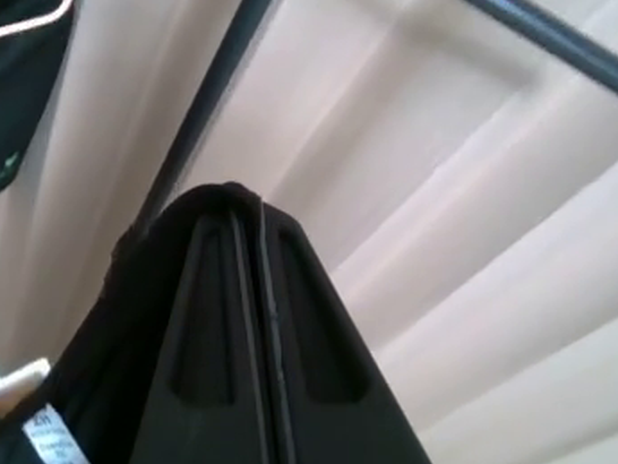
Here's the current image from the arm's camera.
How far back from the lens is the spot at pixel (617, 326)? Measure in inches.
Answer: 32.5 inches
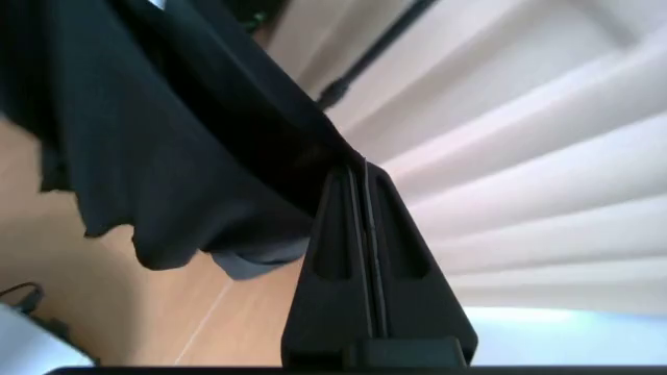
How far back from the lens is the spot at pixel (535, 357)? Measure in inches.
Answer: 41.4 inches
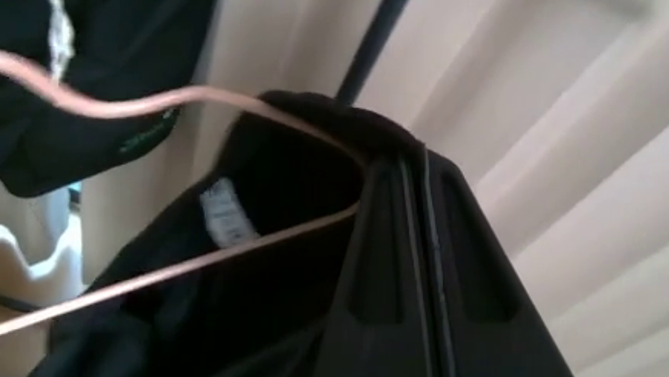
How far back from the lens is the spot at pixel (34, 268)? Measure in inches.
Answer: 48.2 inches
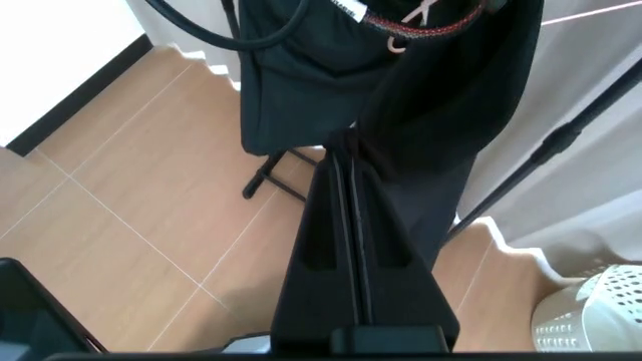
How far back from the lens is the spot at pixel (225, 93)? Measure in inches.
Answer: 63.0 inches
